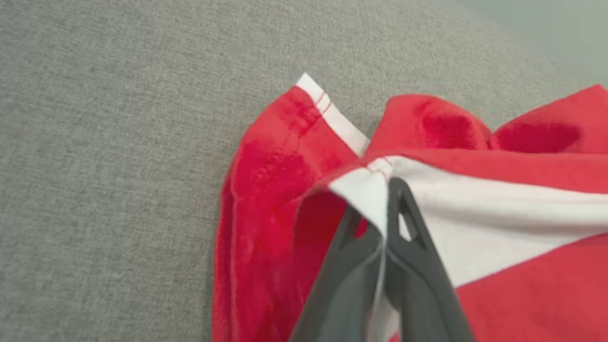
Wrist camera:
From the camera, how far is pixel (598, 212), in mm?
around 124 mm
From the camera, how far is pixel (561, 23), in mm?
around 685 mm
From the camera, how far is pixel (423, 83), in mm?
around 227 mm
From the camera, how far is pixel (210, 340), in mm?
around 125 mm
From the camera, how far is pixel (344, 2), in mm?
around 249 mm
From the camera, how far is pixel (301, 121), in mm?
around 163 mm
